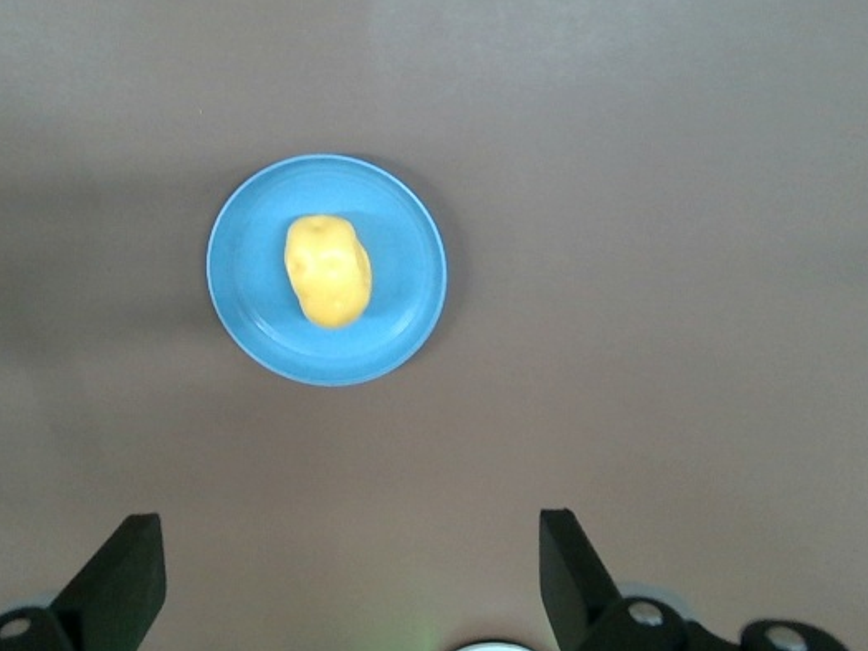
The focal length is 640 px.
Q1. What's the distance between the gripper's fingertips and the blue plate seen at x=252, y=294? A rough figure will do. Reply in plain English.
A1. 394 mm in a straight line.

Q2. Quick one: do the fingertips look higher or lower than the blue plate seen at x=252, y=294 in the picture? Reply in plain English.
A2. The fingertips are lower in the picture.

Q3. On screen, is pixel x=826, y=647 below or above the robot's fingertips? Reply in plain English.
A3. In the image, pixel x=826, y=647 is below the robot's fingertips.

